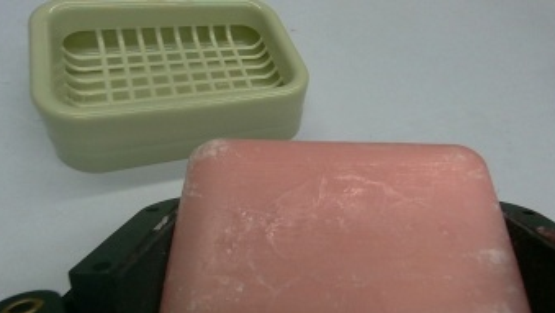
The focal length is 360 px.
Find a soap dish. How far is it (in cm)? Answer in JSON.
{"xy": [164, 76], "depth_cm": 18.1}
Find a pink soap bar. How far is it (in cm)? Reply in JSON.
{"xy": [342, 266], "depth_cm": 7.1}
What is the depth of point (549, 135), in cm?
25.0
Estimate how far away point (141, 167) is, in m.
0.169
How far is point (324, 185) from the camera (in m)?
0.080
